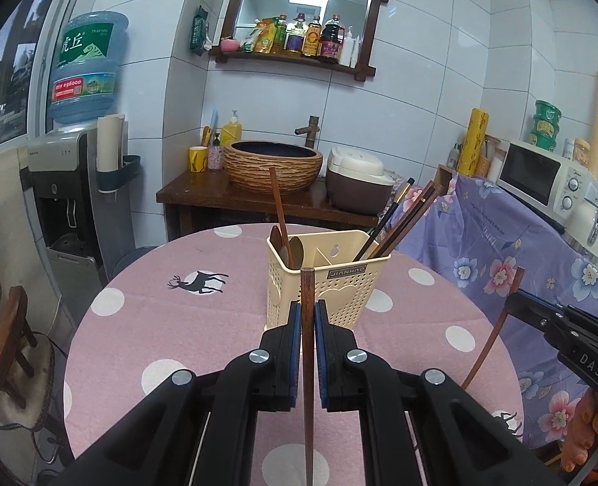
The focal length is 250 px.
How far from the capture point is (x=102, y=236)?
0.658 m

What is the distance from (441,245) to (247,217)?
0.781 metres

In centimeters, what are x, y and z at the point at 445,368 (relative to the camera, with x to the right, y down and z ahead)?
(23.2, 20.1, 31.2)

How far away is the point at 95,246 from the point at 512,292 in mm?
973

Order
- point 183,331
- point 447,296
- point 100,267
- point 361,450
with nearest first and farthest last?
point 361,450 → point 183,331 → point 447,296 → point 100,267

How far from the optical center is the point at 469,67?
880mm

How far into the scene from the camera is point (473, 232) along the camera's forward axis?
878 mm

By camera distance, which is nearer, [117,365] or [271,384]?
[271,384]

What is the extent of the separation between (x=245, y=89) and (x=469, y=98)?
1199 mm

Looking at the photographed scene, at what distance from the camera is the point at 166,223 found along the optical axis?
0.879 m

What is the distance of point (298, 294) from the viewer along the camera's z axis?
0.259 m

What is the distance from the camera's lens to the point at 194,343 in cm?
30.8

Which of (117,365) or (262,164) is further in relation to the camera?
(262,164)

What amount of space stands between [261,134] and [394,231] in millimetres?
994

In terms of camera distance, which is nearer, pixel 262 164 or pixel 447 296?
pixel 447 296

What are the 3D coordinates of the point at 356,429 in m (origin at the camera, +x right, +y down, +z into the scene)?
(0.066, 0.220, 0.229)

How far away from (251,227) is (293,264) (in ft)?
1.134

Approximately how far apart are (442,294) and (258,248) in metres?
0.427

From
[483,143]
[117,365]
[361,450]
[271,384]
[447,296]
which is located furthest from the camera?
[483,143]

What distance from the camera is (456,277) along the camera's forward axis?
0.867 m

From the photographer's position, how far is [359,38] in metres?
0.859

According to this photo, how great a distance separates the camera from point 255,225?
0.637 metres

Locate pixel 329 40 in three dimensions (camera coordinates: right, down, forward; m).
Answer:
(0.117, -0.849, 0.791)
